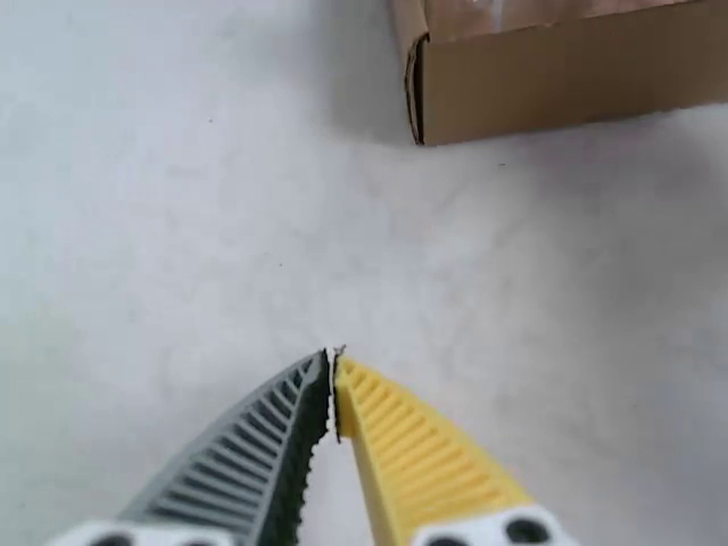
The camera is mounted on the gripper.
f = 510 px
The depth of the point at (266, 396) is 11 cm.
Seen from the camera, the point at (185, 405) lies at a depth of 18 cm.
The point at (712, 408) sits 16 cm from the camera.
